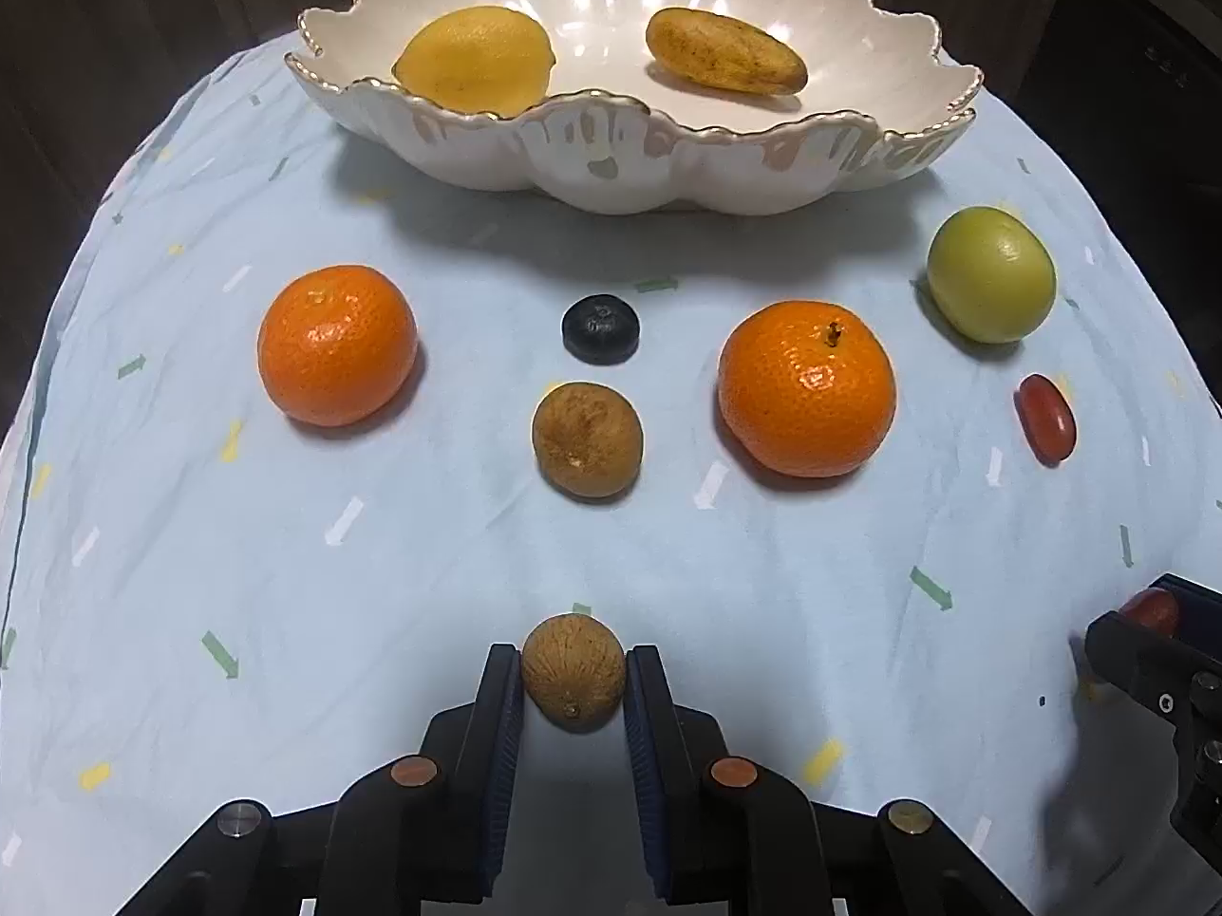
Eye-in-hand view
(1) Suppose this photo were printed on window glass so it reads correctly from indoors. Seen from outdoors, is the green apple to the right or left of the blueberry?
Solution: left
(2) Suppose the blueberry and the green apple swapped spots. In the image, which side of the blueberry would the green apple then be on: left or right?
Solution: left
